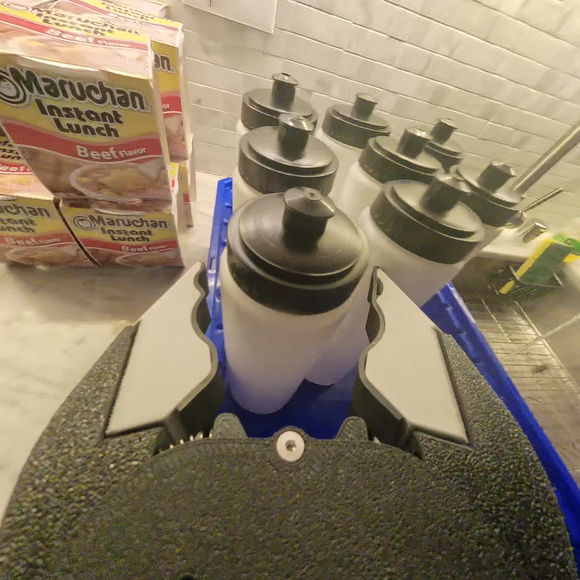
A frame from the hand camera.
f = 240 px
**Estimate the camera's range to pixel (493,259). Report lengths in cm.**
58.7 centimeters

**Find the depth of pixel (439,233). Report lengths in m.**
0.120 meters

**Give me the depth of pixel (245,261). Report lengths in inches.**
3.9 inches

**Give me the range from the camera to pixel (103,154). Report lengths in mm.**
186 millimeters

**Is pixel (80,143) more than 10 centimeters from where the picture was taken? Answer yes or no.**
Yes

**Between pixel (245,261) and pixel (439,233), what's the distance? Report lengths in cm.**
9.6 centimeters

